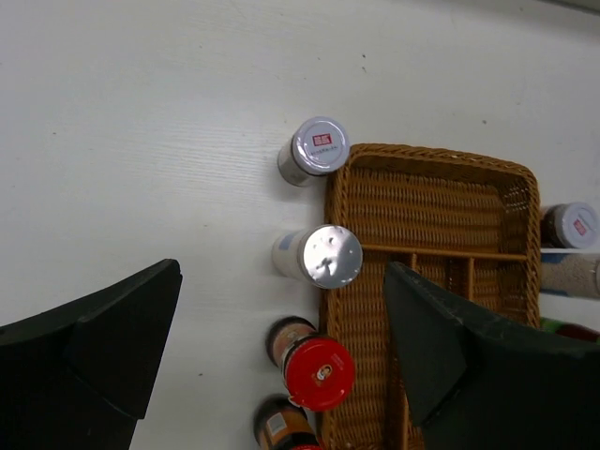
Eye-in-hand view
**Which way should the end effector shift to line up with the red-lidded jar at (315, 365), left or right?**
right

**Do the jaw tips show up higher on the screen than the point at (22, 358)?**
yes

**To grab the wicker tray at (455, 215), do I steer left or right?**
right

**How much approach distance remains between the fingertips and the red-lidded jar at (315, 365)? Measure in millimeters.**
35 mm

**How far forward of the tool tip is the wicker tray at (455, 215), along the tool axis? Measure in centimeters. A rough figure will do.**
27 cm

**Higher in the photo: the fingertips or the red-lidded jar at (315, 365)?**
the fingertips

